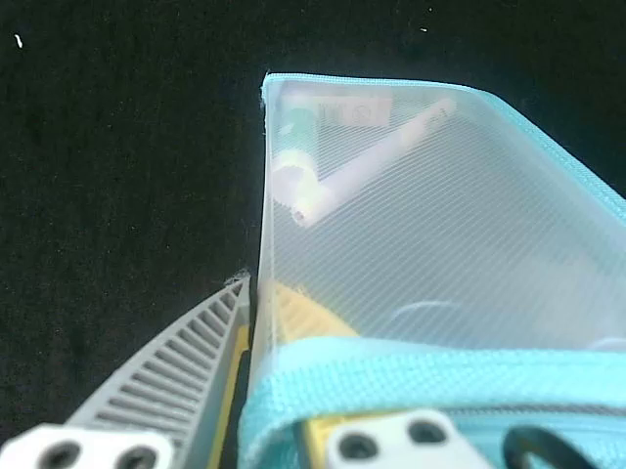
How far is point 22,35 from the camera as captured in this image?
0.246 meters

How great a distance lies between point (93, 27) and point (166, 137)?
7.1cm

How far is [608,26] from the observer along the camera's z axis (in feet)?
0.881

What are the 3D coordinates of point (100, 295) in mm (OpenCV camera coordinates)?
(-118, 39, 261)

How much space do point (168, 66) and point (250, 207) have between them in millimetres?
92

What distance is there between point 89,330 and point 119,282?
0.034 meters

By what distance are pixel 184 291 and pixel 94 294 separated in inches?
2.03

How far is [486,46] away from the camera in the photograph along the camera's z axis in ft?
0.869

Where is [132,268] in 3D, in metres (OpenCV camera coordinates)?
(-0.099, 0.023, 0.262)

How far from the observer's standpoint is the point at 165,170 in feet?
0.850

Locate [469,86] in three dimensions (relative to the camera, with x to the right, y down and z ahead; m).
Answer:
(0.099, -0.085, 0.266)

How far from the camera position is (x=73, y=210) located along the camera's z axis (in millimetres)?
257

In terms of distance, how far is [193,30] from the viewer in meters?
0.253

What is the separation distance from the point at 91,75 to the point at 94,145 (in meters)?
0.038

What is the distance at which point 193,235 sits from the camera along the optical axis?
263mm

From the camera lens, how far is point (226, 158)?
0.261 meters

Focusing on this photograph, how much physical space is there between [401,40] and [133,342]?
0.781 feet

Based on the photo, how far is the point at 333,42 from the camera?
0.259 meters
